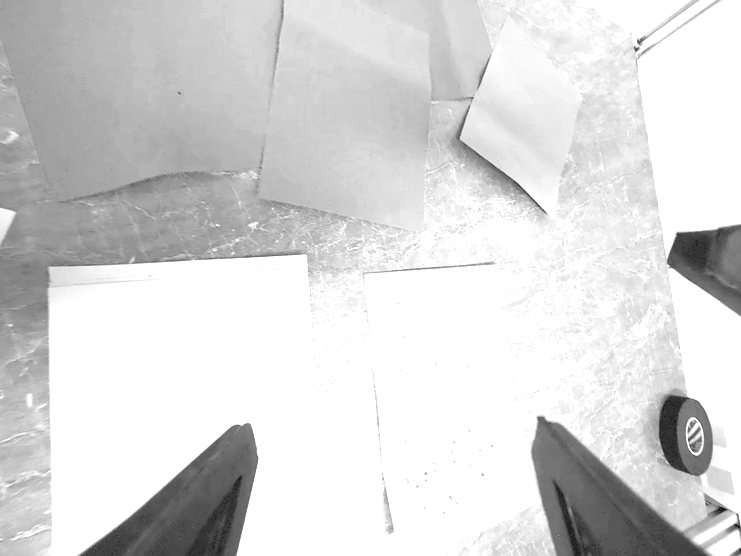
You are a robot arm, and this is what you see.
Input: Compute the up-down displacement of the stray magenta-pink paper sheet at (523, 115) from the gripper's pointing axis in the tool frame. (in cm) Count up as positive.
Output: +7.5
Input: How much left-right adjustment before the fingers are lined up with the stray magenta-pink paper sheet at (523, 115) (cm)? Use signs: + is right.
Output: +16.3
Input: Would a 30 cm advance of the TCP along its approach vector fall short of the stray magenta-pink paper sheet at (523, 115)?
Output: Yes.
